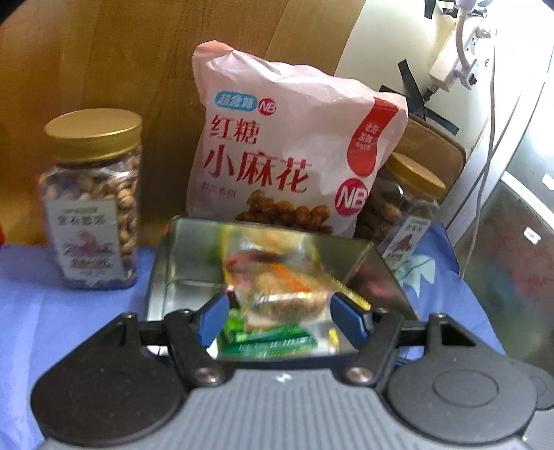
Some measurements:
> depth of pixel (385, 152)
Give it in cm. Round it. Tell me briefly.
From the lens, pixel (385, 152) is about 28cm away.
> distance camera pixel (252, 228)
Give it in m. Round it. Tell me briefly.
The distance from the camera to pixel (252, 228) is 0.23m.
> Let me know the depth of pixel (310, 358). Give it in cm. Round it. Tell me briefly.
Pixel (310, 358) appears at a camera distance of 14cm.
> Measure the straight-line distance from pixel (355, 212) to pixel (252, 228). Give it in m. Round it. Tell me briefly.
The distance separating pixel (355, 212) and pixel (252, 228) is roughly 0.12m.
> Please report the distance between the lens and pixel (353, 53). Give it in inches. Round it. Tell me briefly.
The distance from the camera to pixel (353, 53) is 10in.
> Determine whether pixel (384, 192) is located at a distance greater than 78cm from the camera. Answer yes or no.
no
